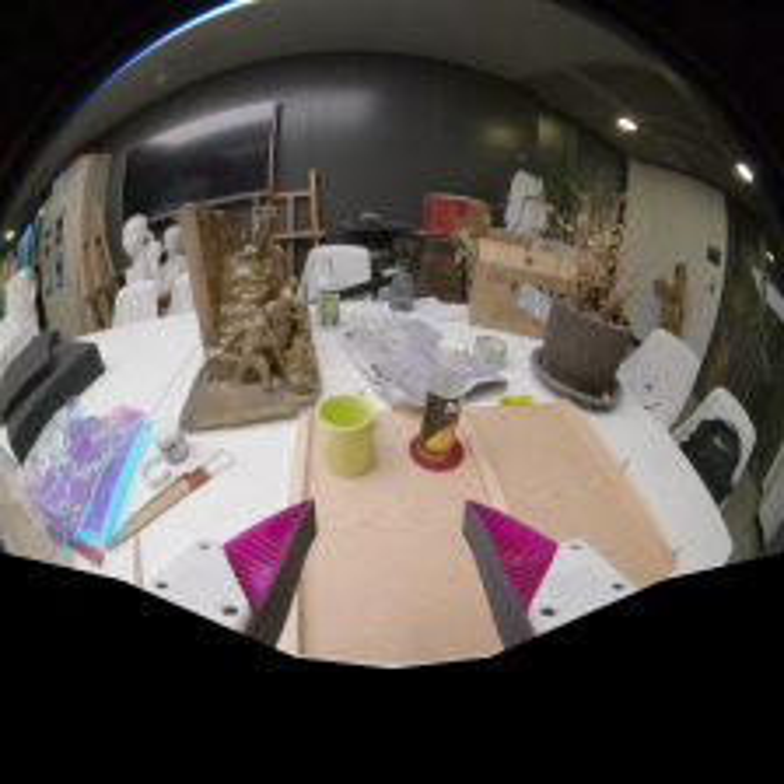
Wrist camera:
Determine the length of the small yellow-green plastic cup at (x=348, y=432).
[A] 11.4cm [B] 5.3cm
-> A
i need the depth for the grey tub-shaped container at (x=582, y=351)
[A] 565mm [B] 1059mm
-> A
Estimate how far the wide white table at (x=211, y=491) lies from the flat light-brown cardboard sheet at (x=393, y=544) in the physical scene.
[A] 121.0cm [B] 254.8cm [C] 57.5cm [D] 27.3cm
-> D
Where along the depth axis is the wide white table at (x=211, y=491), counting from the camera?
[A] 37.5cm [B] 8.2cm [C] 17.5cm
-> A
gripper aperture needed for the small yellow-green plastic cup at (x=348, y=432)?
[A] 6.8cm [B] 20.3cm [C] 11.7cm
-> A
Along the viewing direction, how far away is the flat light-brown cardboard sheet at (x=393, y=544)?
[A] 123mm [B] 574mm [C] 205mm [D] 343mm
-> D
